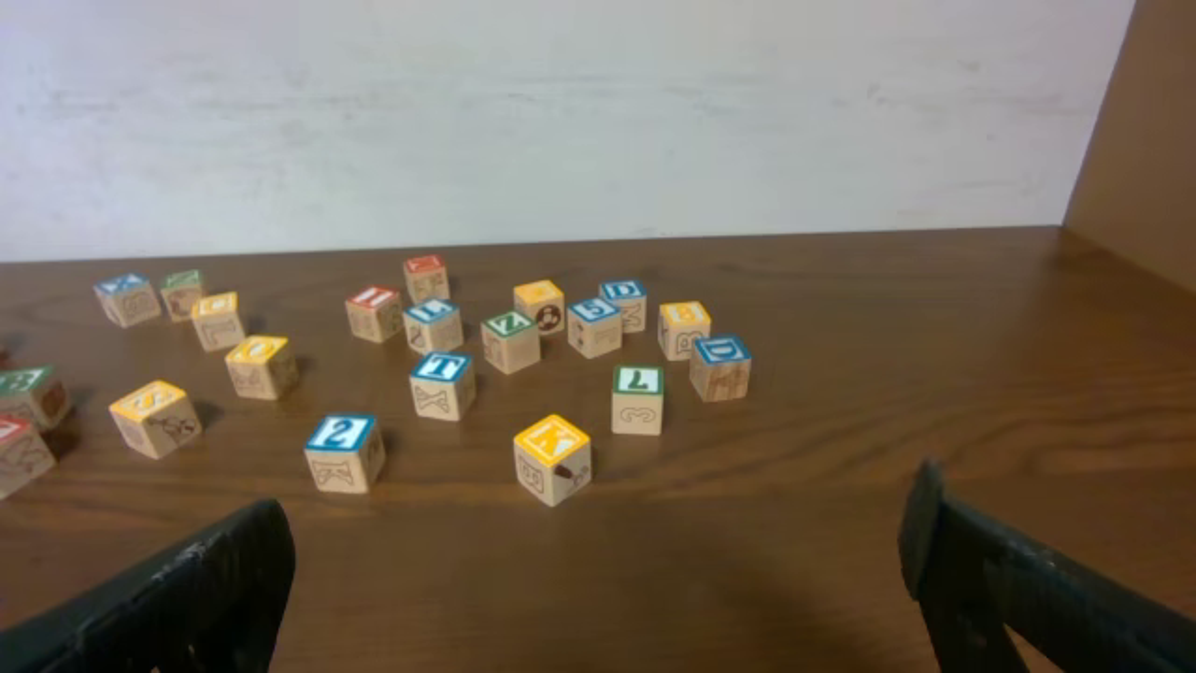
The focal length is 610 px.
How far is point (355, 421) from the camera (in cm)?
33.1
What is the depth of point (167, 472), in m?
0.34
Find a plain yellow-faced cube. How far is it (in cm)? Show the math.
Pixel: (156, 417)
Edges: (141, 388), (172, 452)
Size in the image = √((172 − 141)² + (452 − 388)²) = 71 px
Actual size ≈ 4.2 cm
Distance = focal length × actual size / size in the image = 610 × 4.2 / 71 = 36.1 cm
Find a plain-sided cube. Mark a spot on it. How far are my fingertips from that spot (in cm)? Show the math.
Where the fingertips would meet: pixel (591, 556), depth ≈ 9.5 cm
Plain-sided cube: pixel (554, 470), depth ≈ 30.5 cm
Ahead = object depth − fingertip depth = 30.5 − 9.5 = 21.0 cm
Right of the fingertips ≈ -1.9 cm
Down from the fingertips ≈ 3.3 cm
Straight-line distance = √(ahead² + right² + down²) = √(21.0² + (-1.9)² + 3.3²) = 21.3 cm
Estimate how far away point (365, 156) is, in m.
0.56
